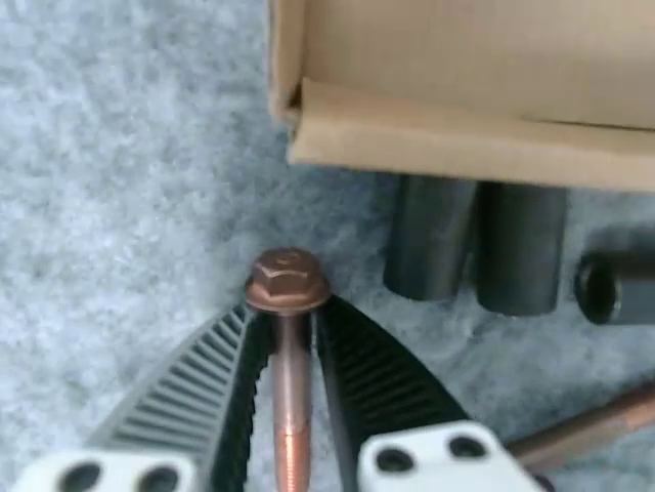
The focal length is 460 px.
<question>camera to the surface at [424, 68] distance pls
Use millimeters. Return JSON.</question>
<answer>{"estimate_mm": 102}</answer>
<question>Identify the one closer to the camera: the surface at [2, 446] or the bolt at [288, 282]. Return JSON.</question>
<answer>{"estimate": "bolt at [288, 282]"}</answer>
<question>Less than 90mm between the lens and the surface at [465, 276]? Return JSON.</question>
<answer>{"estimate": false}</answer>
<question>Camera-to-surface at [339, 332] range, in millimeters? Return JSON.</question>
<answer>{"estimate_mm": 109}</answer>
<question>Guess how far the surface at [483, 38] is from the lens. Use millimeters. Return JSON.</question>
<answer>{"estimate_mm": 100}</answer>
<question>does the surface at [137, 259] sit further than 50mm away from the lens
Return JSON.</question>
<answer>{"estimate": true}</answer>
